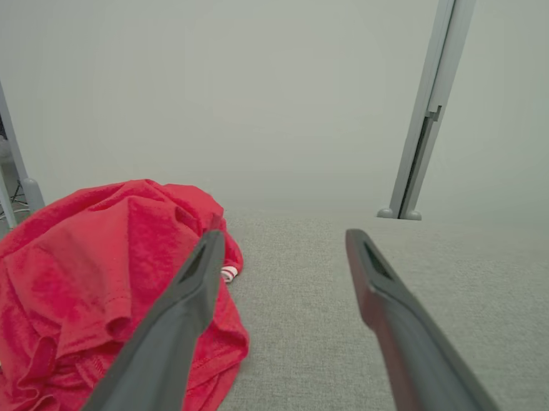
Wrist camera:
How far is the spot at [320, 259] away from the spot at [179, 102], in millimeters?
566
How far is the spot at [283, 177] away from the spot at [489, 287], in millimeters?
552
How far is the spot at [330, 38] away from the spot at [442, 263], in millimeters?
524
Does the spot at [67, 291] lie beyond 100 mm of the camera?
Yes.
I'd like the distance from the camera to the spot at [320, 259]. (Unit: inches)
13.6
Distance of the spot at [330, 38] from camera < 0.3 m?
No.
